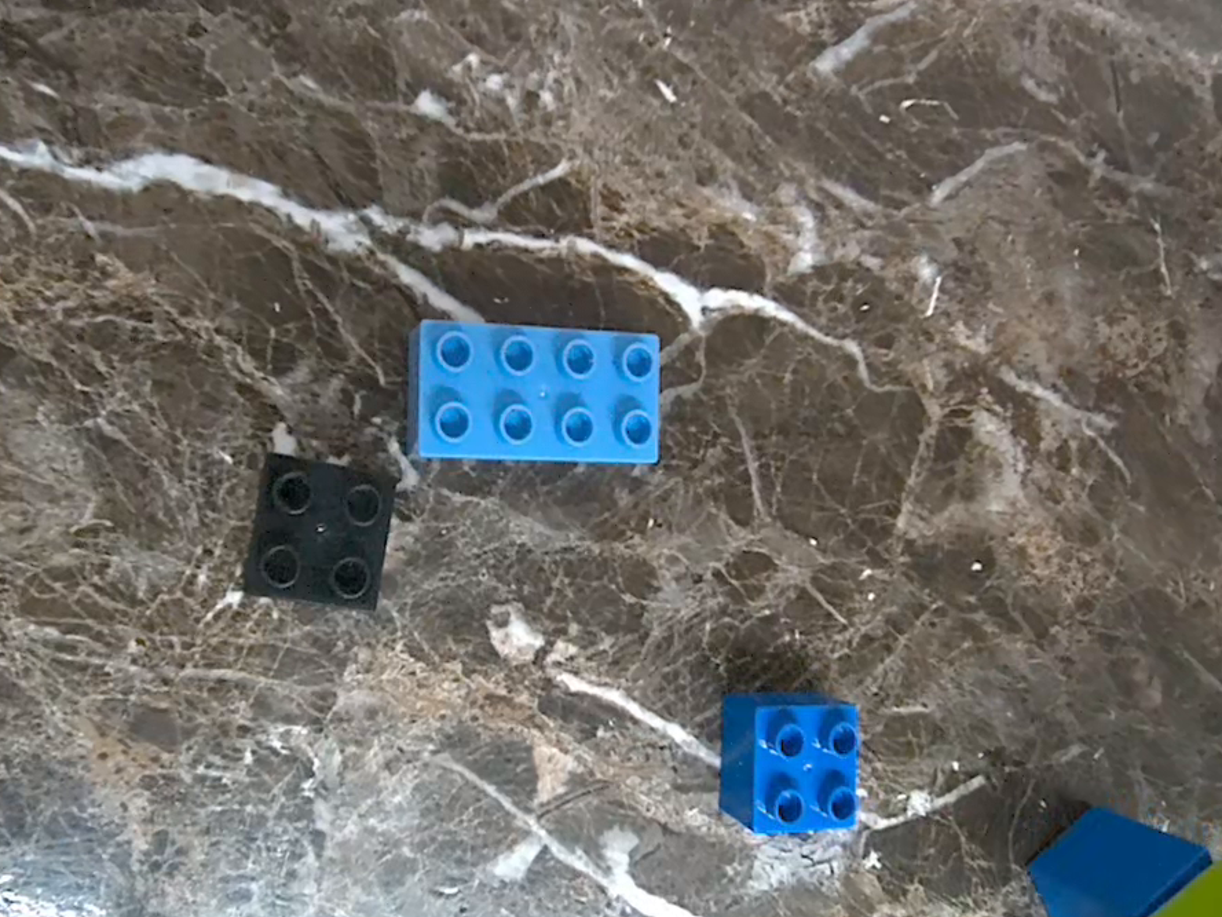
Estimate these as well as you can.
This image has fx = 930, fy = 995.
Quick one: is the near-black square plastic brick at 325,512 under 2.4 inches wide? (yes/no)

Yes.

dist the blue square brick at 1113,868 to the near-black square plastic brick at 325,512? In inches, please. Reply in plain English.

About 9.9 inches.

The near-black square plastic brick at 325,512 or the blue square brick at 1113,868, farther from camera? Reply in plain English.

It would be the blue square brick.

